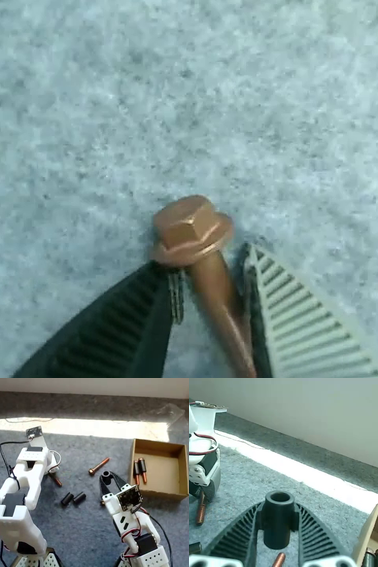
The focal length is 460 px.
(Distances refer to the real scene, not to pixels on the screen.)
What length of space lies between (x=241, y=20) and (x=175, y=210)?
0.155 feet

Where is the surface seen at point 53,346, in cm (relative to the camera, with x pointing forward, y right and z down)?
(9.0, -2.6, 3.0)

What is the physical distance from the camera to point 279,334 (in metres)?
0.090

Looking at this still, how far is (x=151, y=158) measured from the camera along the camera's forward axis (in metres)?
0.116

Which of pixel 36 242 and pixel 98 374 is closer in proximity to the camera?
pixel 98 374

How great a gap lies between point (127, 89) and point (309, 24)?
0.149 feet

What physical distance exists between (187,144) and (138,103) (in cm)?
1.5

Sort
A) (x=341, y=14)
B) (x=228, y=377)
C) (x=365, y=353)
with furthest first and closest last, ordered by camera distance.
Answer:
(x=228, y=377)
(x=341, y=14)
(x=365, y=353)

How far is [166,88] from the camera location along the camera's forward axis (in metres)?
0.112

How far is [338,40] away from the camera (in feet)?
0.354

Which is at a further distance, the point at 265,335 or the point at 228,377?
the point at 228,377

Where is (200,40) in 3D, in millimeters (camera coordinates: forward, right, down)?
(109, 3, -35)

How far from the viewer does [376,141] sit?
113 mm

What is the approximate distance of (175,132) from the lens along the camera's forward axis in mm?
114

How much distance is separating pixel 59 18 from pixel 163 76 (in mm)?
27

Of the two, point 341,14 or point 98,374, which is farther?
point 341,14

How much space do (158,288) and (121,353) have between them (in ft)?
0.073

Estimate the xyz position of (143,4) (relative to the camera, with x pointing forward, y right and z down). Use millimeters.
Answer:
(107, -10, -42)

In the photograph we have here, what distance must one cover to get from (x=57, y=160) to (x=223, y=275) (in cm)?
5.0

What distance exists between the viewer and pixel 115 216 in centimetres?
12.0

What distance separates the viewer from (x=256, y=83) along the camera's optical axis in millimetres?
111

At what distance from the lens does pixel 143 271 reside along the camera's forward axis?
11.6 cm

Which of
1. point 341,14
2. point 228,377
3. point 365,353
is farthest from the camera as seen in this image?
point 228,377
